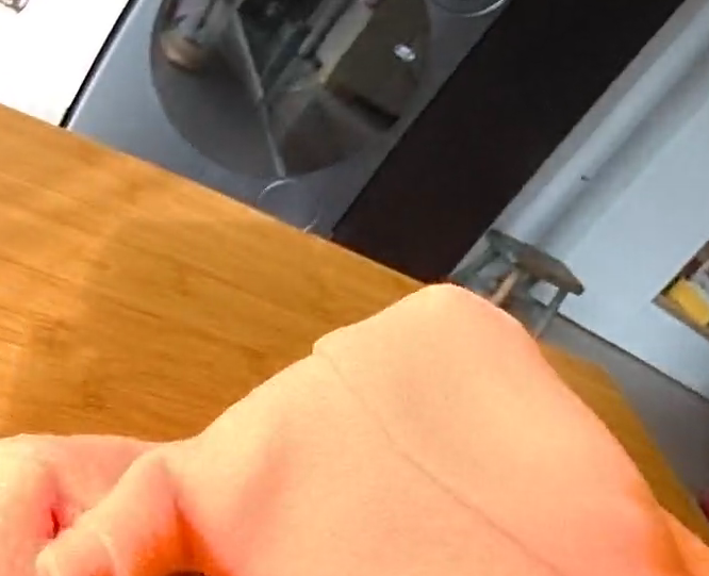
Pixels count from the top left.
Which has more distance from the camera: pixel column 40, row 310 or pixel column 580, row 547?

pixel column 40, row 310

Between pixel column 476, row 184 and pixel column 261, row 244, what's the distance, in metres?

around 1.400 m

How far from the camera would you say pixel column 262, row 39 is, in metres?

around 1.442 m

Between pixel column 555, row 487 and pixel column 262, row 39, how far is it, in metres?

around 1.406 m

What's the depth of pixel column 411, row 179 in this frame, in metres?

around 1.699 m

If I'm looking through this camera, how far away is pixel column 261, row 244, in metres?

around 0.408 m

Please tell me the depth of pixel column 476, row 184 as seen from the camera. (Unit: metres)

around 1.756 m

